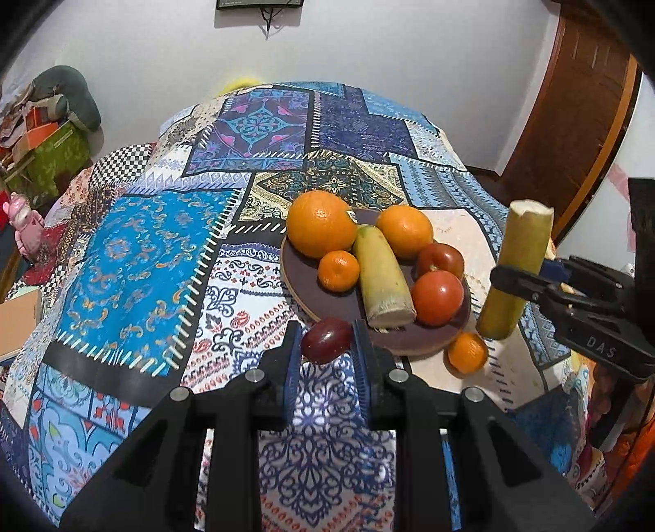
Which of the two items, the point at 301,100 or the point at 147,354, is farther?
the point at 301,100

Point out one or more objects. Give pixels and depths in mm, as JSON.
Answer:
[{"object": "small mandarin", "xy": [339, 271], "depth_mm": 203}]

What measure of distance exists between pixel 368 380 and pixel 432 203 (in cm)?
35.5

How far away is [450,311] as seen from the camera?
0.626 ft

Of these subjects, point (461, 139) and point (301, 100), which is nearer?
point (301, 100)

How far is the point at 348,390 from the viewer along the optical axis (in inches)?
6.34

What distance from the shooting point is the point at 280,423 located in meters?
0.06

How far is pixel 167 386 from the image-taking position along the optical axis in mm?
135

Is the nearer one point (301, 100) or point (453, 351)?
point (453, 351)

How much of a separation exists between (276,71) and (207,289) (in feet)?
4.17

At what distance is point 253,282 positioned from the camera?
0.22 metres

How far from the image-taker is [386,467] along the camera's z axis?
0.392 ft

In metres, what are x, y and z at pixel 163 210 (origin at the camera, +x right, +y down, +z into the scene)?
(-0.216, -0.069, 0.273)

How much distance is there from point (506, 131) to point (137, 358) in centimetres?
247.4

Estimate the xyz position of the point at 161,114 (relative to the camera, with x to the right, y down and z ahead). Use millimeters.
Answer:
(-883, -793, 939)

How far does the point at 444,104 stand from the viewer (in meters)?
1.30

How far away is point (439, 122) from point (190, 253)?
5.815ft

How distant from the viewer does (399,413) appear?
0.205 ft
